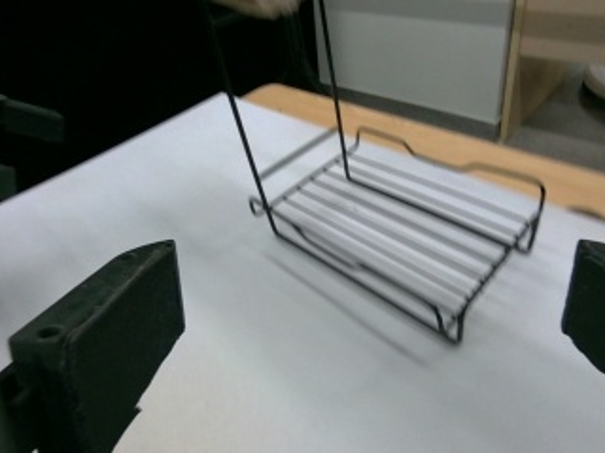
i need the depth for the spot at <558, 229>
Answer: 330 millimeters
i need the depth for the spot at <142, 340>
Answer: 77 millimeters
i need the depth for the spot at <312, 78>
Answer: 1748 millimeters
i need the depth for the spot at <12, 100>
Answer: 344 millimeters
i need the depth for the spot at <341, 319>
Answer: 309 millimeters
